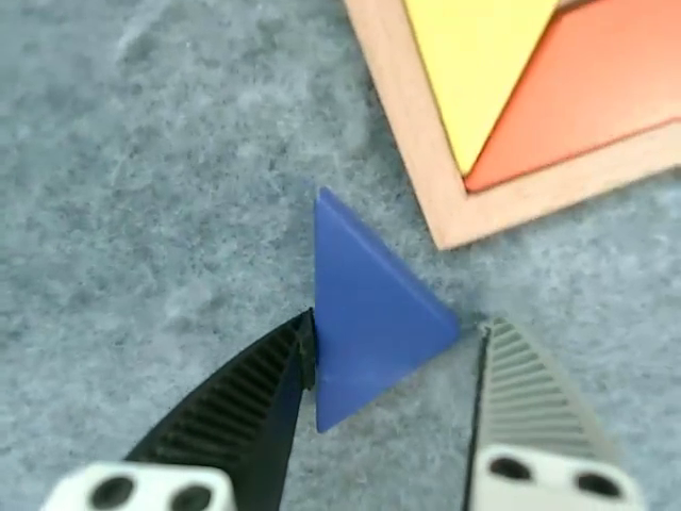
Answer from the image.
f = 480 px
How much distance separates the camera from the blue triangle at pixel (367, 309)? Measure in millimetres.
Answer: 114
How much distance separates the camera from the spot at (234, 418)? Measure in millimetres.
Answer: 91
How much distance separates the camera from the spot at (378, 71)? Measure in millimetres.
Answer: 94
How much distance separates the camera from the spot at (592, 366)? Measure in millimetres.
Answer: 127
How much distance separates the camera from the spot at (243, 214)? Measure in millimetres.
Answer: 112
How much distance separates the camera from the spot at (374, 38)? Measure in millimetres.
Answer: 92
